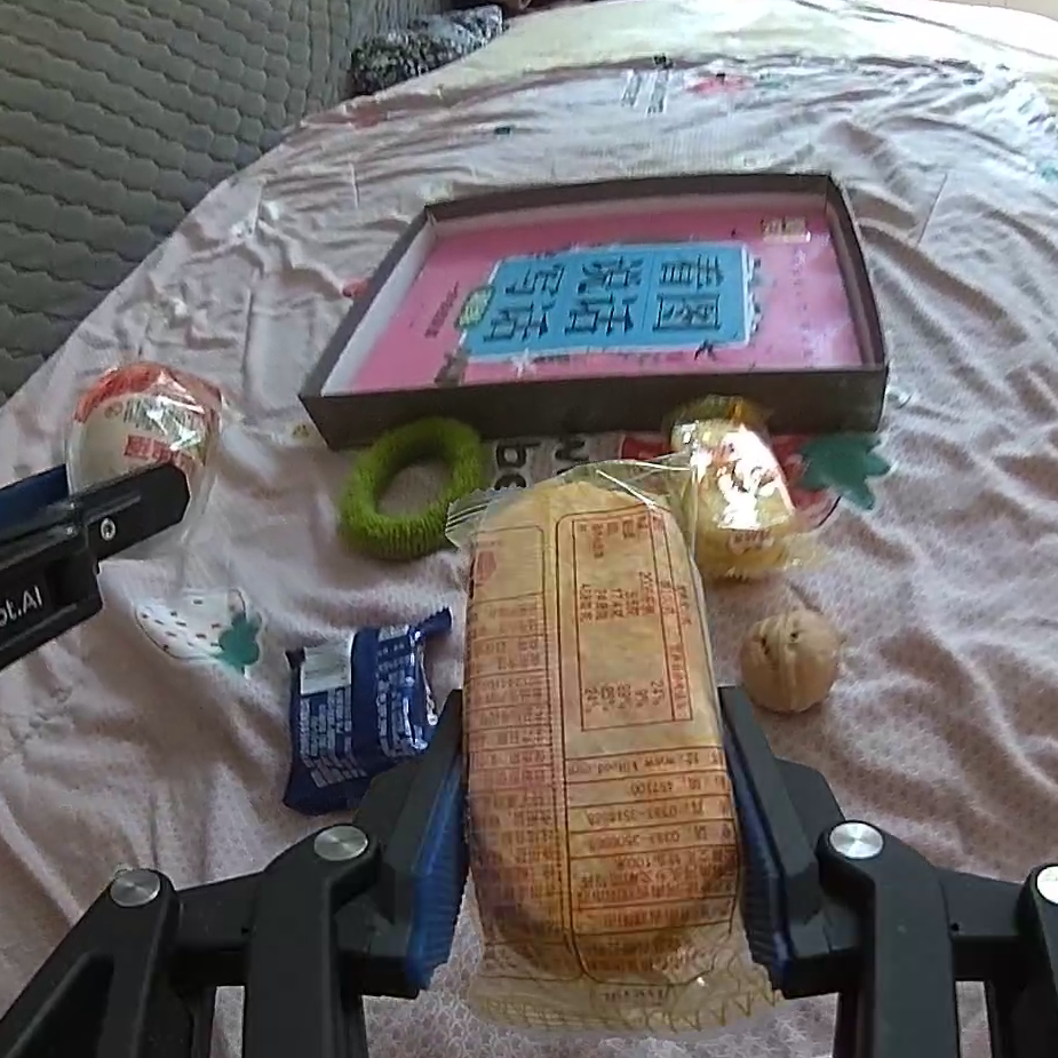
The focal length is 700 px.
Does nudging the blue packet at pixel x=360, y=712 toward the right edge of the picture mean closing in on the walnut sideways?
yes
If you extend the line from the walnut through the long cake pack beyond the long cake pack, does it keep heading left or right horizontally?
left
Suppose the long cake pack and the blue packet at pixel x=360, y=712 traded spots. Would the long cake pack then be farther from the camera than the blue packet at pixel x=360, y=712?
yes
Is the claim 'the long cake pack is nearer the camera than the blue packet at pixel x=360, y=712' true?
yes
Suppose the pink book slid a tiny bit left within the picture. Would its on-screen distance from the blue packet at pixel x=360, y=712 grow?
no
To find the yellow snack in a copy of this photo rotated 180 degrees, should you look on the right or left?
left
